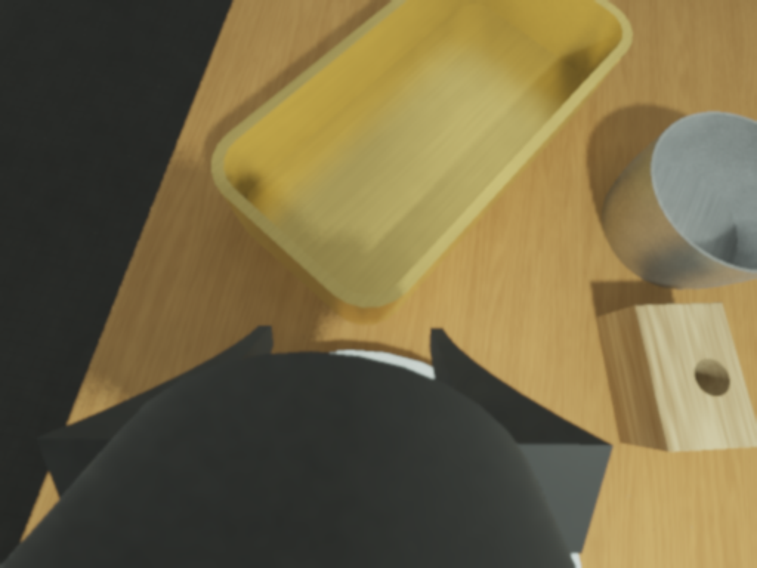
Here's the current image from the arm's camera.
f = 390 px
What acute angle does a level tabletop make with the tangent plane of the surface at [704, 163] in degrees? Approx. 82 deg.
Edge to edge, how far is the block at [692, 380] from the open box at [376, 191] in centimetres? Approx. 9 centimetres.
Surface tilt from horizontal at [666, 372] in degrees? Approx. 0 deg.
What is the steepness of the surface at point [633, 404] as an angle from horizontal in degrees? Approx. 90 deg.
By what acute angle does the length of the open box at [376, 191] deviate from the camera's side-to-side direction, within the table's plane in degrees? Approx. 48 deg.
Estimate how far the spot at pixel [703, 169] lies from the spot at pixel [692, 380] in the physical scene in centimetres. Approx. 15 centimetres.
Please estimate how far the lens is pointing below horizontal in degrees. Approx. 74 deg.
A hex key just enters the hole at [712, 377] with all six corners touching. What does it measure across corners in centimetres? Approx. 2 centimetres.
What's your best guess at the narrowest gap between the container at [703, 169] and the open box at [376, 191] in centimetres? Approx. 5 centimetres.
